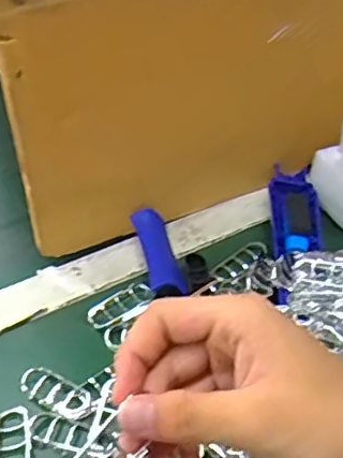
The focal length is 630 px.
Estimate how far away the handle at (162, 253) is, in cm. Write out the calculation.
Opposite edges: (139, 208), (174, 296)
Real size ~ 7.1 cm
Size in pixels = sqrt((174 - 139)**2 + (296 - 208)**2) = 95 px
Depth = focal length * real size / size in pixels = 630 * 7.1 / 95 = 47.1 cm
